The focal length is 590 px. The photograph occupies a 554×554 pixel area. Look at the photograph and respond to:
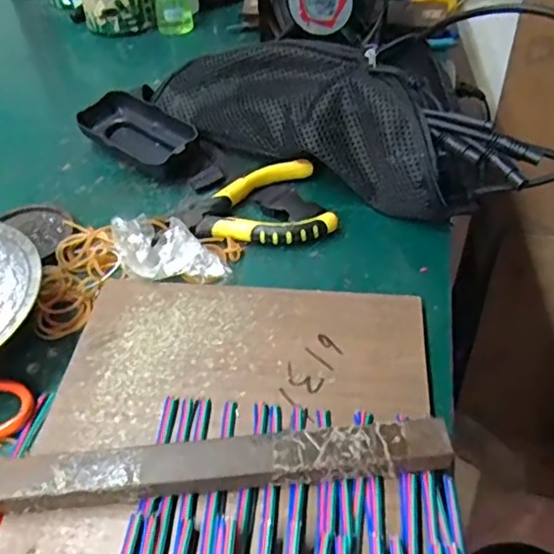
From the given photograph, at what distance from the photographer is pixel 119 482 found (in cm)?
26.7

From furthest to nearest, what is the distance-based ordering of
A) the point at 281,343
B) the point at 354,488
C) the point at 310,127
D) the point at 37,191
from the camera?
the point at 37,191 → the point at 310,127 → the point at 281,343 → the point at 354,488

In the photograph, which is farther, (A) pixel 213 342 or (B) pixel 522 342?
(B) pixel 522 342

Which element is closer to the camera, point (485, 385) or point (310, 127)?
point (310, 127)

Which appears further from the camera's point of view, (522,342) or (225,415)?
(522,342)

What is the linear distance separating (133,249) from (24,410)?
0.371ft

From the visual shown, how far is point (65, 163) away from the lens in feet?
1.596

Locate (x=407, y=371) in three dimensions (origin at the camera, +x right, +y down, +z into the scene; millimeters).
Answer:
(72, 52, 324)

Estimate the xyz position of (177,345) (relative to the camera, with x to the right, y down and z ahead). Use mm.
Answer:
(-58, 40, 341)

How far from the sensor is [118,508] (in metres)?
0.276

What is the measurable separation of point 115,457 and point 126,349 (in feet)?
0.259

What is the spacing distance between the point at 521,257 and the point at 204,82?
613 millimetres

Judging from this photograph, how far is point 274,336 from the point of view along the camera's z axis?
1.123ft

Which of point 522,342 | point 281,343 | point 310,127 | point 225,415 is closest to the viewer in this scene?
point 225,415

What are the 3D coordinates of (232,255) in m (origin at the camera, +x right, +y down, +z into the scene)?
(-0.030, -0.015, 0.398)

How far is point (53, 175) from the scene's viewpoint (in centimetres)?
47.7

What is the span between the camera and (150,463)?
0.274 metres

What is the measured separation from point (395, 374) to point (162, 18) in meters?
0.492

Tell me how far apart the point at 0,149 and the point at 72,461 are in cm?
35.1

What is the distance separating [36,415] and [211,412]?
0.096 meters

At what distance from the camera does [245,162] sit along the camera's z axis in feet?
1.552

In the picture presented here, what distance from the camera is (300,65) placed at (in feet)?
1.425

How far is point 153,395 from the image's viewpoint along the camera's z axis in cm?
31.8
